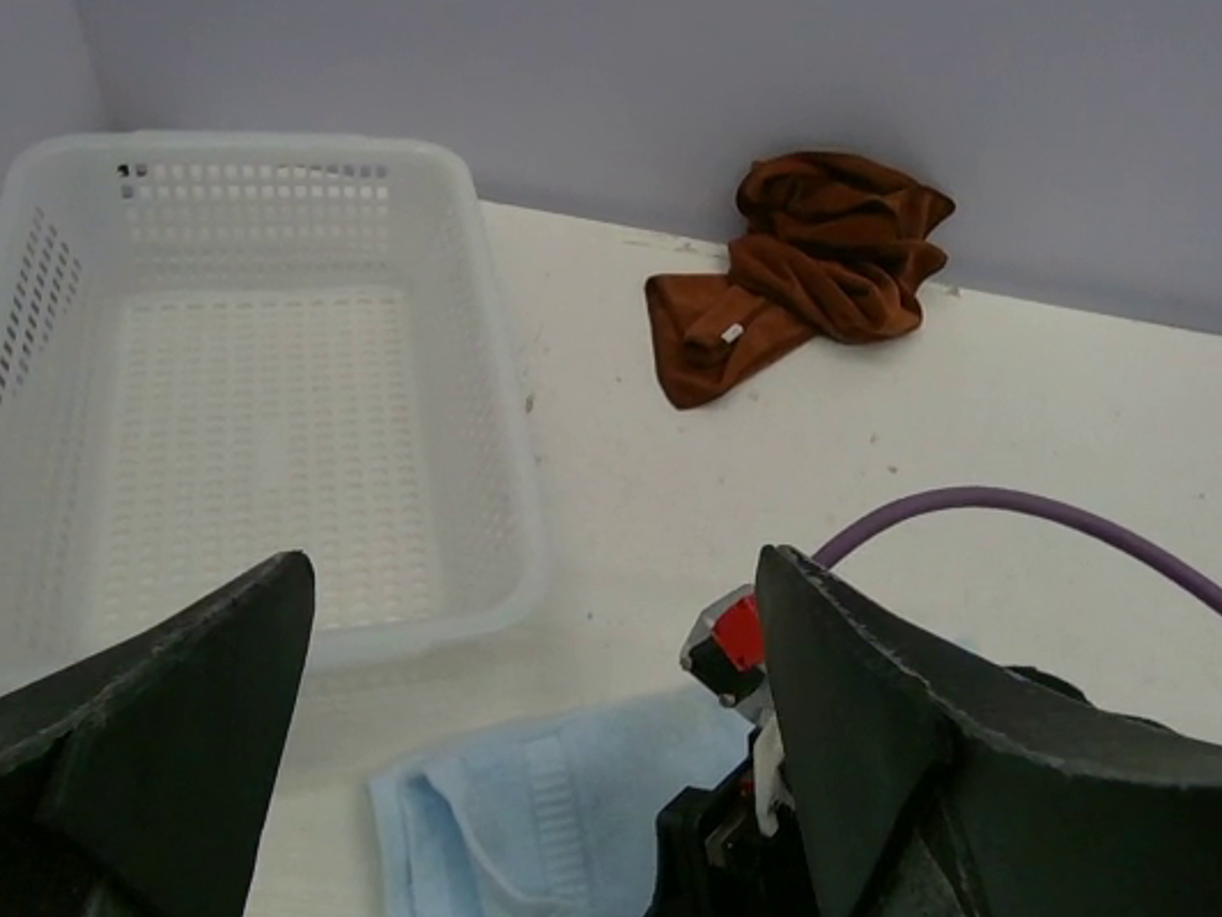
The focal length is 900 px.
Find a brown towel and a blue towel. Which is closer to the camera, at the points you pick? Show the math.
Brown towel: at (834, 251), depth ≈ 68.0 cm
Blue towel: at (513, 830), depth ≈ 42.6 cm
Compare the depths: 42.6 < 68.0
Closer to the camera: blue towel
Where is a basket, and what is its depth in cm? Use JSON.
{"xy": [233, 359], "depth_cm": 57.1}
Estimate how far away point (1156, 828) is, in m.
0.050
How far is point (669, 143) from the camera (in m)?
0.684
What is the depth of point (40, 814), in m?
0.071
